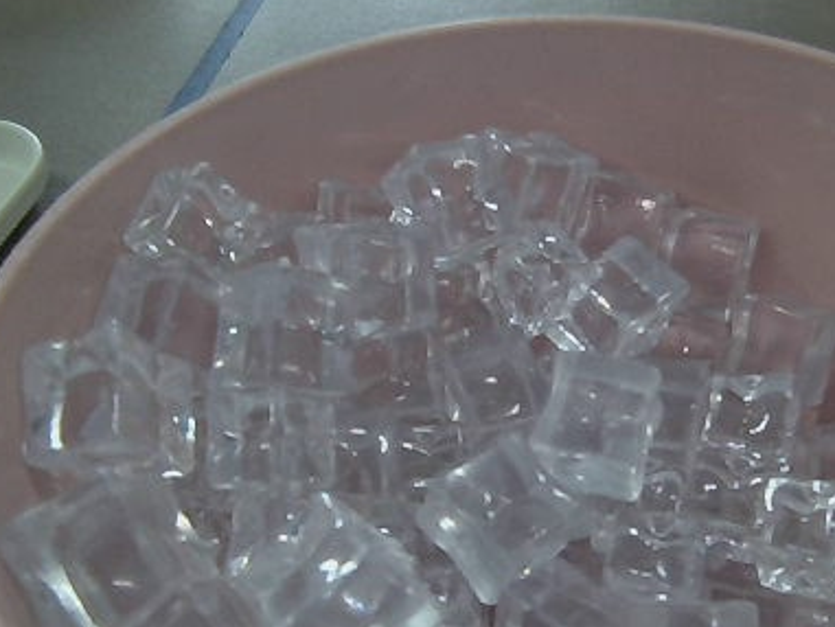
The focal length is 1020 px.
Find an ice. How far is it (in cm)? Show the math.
Position in the image: (592, 430)
Opposite edges: (542, 410), (649, 438)
Span in pixels = √((649 − 542)² + (438 − 410)²) = 111 px
Real span ≈ 2.2 cm
Distance from the camera = focal length × real span / span in pixels = 1020 × 2.2 / 111 = 20.2 cm
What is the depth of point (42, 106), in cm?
40.0
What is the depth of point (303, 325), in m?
0.207
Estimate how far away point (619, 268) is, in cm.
22.5
